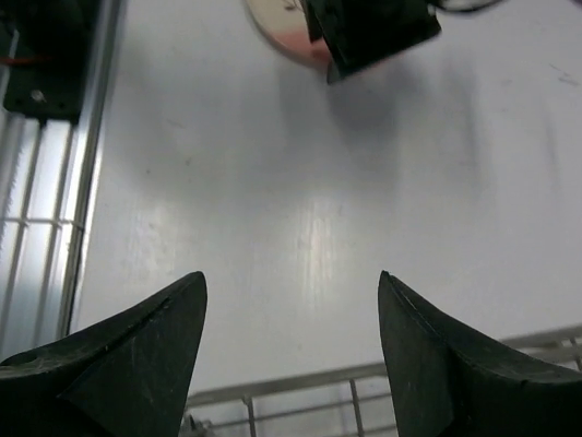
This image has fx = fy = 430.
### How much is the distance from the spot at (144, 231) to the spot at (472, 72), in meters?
The spot at (472, 72) lies at a distance from the spot at (144, 231) of about 0.409 meters.

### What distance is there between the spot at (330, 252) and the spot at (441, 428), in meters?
The actual distance between the spot at (330, 252) and the spot at (441, 428) is close to 0.348 meters.

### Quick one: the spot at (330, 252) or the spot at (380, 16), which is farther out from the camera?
Given the spot at (380, 16) and the spot at (330, 252), the farther one from the lens is the spot at (330, 252).

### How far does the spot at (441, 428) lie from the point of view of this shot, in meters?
The depth of the spot at (441, 428) is 0.075 meters.

